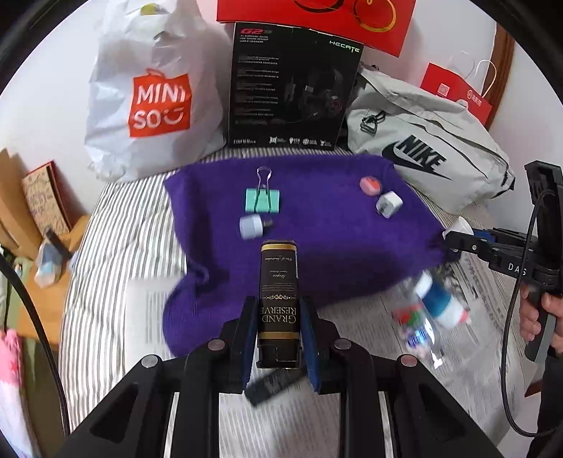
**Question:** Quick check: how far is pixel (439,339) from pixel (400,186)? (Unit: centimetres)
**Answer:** 24.7 centimetres

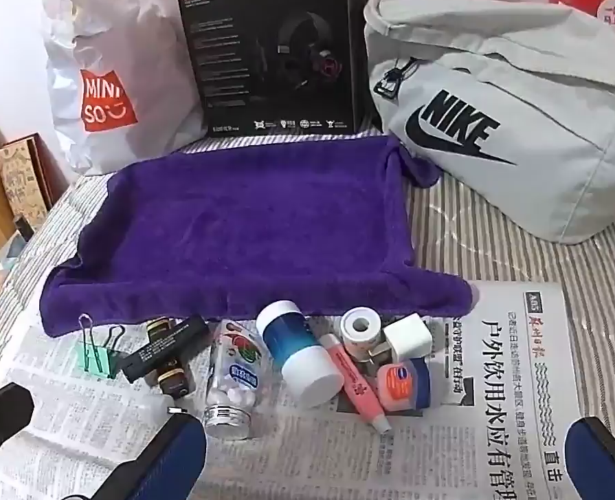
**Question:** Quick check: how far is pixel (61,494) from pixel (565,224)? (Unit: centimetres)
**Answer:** 48.2 centimetres

